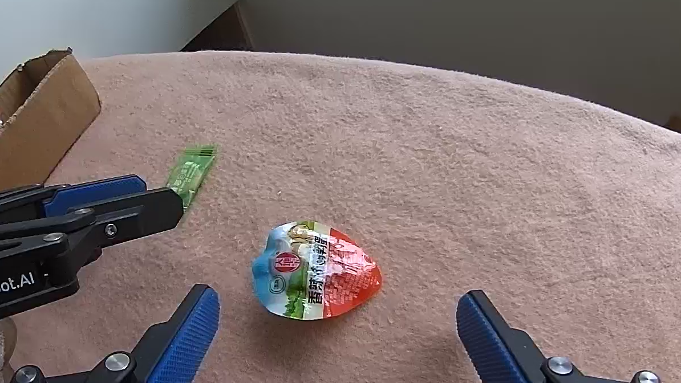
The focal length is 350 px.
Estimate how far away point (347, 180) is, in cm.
16.6
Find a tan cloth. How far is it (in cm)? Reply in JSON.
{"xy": [618, 240], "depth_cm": 12.2}
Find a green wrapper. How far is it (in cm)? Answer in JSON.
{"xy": [194, 163], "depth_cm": 18.4}
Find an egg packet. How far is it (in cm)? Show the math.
Position in the image: (311, 271)
Edges: (252, 276), (375, 262)
Size in pixels = sqrt((375 - 252)^2 + (276 - 262)^2) = 124 px
Actual size: about 4.7 cm
Distance from the camera = focal length * actual size / size in pixels = 350 * 4.7 / 124 = 13.3 cm
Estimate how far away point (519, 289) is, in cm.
12.2
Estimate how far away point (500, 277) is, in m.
0.126
